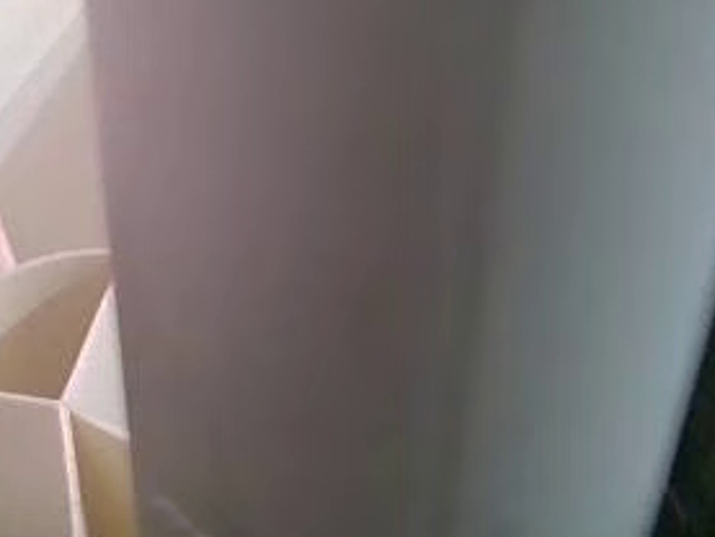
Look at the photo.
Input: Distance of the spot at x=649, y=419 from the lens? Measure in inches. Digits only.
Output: 2.7
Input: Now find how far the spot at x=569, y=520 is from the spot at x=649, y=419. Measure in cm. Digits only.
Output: 0.8
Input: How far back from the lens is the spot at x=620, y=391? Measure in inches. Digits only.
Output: 2.5
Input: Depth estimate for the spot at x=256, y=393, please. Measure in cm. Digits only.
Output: 6.1
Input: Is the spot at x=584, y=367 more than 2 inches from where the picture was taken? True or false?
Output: True.
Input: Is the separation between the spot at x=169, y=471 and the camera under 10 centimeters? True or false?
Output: True.
